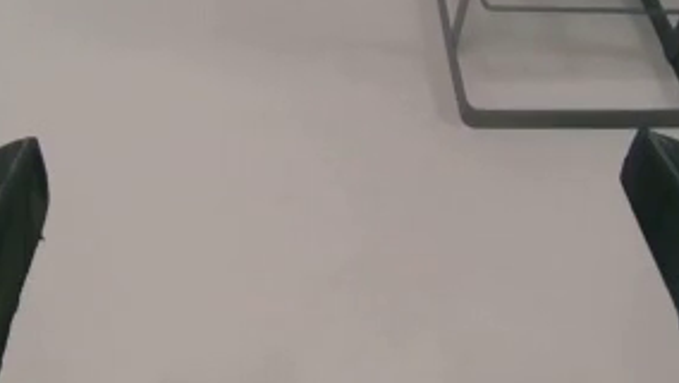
depth at the spot at pixel (438, 25) - 450 mm.
nearest pick (the spot at pixel (63, 190), the spot at pixel (230, 75)) - The spot at pixel (63, 190).
the spot at pixel (503, 333) z-depth - 326 mm.
the spot at pixel (101, 61) depth value - 415 mm.
the spot at pixel (295, 149) z distance from camera - 382 mm.
est. distance the spot at pixel (230, 75) to the spot at pixel (295, 149) - 63 mm.
the spot at pixel (457, 77) depth - 411 mm.
